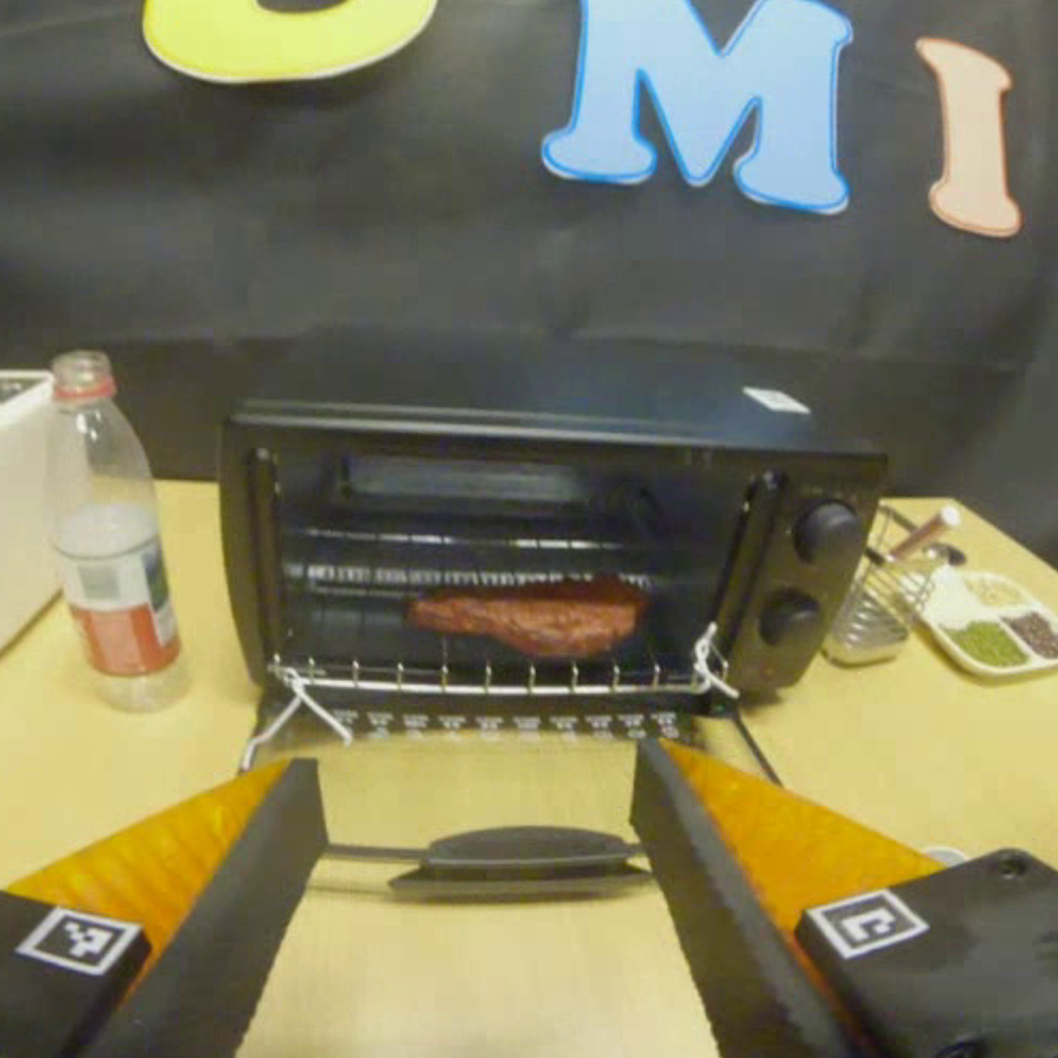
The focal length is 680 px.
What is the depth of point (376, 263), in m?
0.63
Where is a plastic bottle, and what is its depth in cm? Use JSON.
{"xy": [97, 461], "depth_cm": 30.7}
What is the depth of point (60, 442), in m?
0.30
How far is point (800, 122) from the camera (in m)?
0.59
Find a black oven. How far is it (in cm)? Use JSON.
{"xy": [513, 451], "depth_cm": 31.1}
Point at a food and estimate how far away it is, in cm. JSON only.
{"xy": [562, 621], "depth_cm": 39.4}
